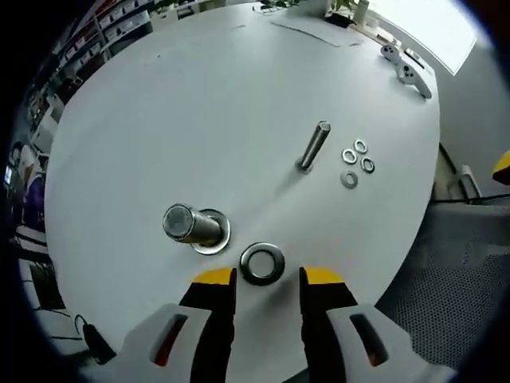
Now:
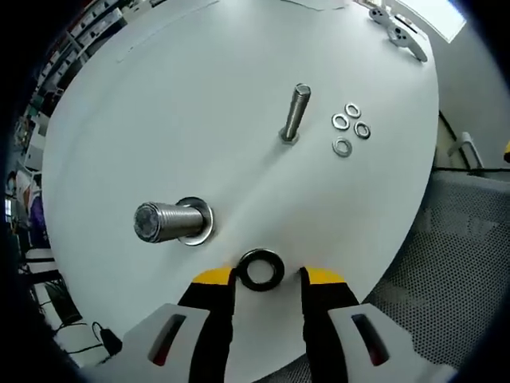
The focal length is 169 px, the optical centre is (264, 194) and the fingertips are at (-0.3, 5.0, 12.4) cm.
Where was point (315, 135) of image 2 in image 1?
[327, 166]
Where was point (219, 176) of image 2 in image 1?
[237, 195]
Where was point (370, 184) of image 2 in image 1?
[373, 214]
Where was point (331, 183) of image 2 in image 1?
[338, 211]
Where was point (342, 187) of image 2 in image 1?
[347, 215]
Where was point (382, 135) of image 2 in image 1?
[386, 170]
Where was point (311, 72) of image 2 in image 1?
[326, 107]
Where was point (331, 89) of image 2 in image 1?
[344, 125]
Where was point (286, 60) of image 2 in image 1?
[305, 94]
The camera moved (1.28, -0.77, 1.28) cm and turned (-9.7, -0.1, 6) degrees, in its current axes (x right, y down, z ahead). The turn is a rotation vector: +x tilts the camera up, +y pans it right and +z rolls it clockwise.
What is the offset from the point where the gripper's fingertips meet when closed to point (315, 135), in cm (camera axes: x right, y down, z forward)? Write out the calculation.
Match in image 1: (327, 166)
Lens distortion: small
With the camera's turn undone = (327, 166) rotated by (9.7, 0.1, -6) degrees = (325, 129)
Disparity in x = 325 - 315 = 10 px
Pixels from centre = 325 - 264 = 61 px
Depth = (focal length * move right - pixels from centre * move ahead) / disparity = (169 * 1.28 - 61 * 1.28) / 10 = (216.32 - 78.08) / 10 = 138.24 / 10 = 13.8 cm
Right of the camera ≈ 4.5 cm
Down from the camera ≈ -5.2 cm
From the fingertips = (right, down, depth) - fingertips = (4.5, -5.2, 13.8) - (-0.3, 5.0, 12.4) = (4.8, -10.2, 1.4) cm
If I closed now, would that point be between the fingertips? no
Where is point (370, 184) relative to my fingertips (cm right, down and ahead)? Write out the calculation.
Match in image 1: (373, 214)
Lens distortion: too large to triangulate
Depth by eye ≈ 13.3 cm
Right of the camera ≈ 9.8 cm
Down from the camera ≈ -0.9 cm
From the fingertips = (right, down, depth) - fingertips = (9.8, -0.9, 13.3) - (-0.3, 5.0, 12.4) = (10.1, -5.9, 0.9) cm
If I closed now, would that point be between the fingertips? no
